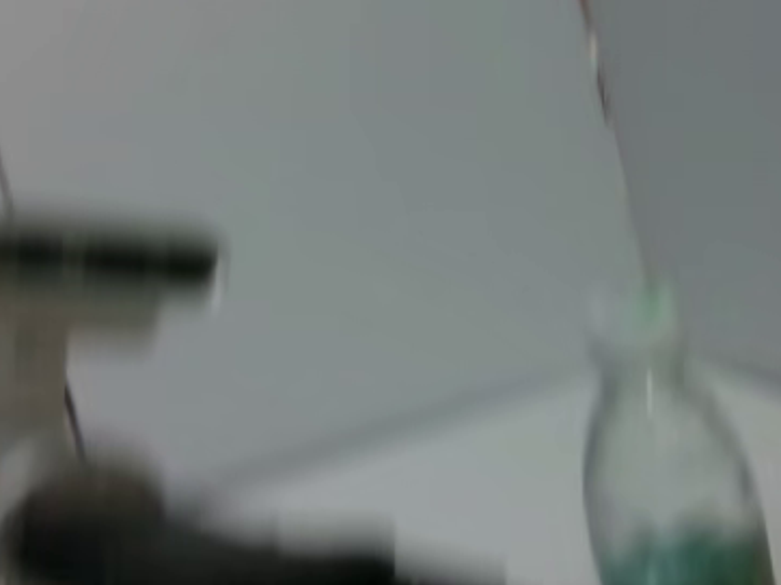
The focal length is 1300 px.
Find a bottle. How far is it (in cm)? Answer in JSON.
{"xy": [680, 547], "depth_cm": 42.1}
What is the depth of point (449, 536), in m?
0.709
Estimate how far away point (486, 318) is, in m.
0.906
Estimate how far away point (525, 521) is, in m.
0.708
